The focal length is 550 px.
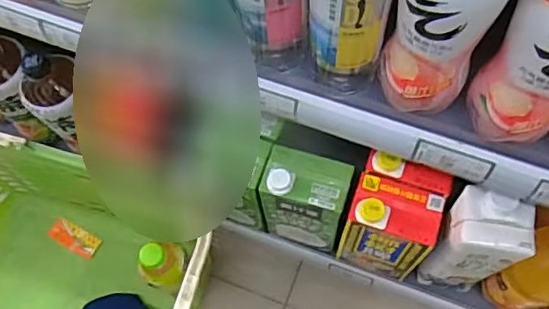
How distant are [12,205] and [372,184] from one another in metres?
0.645

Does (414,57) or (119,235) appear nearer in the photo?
(414,57)

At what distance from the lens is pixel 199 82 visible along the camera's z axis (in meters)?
0.629

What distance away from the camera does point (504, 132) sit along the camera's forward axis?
40.8 cm

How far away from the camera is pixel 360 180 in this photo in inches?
23.29

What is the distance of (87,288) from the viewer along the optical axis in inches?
34.76

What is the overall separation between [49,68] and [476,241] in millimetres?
514

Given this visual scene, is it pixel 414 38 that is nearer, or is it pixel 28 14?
pixel 414 38

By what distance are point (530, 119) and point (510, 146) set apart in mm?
45

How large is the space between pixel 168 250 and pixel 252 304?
20.5 cm

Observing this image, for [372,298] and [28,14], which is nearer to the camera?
[28,14]

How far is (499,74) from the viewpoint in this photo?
1.250 feet

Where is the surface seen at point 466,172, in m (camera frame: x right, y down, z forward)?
(0.159, 0.015, 0.459)

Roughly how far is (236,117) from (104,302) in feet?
1.293

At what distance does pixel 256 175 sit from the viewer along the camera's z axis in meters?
0.679

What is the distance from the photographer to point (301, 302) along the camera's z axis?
2.829 ft

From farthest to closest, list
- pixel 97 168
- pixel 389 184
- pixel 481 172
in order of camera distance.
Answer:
1. pixel 97 168
2. pixel 389 184
3. pixel 481 172

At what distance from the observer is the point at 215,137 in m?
0.658

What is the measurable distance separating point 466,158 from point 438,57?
117 mm

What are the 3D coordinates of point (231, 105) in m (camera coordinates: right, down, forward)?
(-0.049, -0.057, 0.642)

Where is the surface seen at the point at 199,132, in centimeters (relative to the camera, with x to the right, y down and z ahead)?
(-8.9, -2.6, 65.3)

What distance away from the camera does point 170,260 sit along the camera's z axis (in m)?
0.706

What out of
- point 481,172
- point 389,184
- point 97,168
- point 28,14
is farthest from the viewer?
point 97,168
